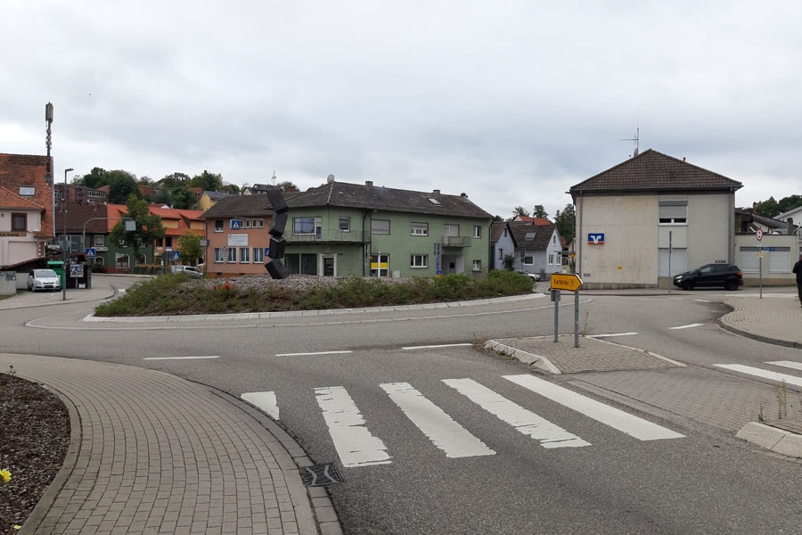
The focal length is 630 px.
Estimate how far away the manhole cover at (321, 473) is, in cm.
498.4
